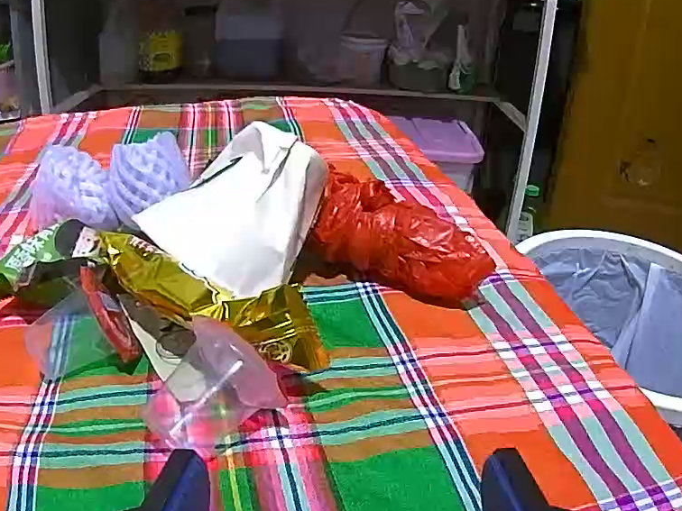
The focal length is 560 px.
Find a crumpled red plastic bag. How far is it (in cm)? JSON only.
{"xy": [401, 239], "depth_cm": 28.3}
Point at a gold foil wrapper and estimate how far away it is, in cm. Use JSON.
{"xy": [230, 306], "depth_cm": 21.0}
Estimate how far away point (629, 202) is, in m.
1.25
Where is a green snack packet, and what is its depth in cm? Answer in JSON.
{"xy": [32, 261], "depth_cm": 24.7}
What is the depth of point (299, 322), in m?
0.21
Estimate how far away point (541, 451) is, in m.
0.21
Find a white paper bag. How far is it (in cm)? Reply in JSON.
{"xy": [248, 216], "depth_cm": 25.2}
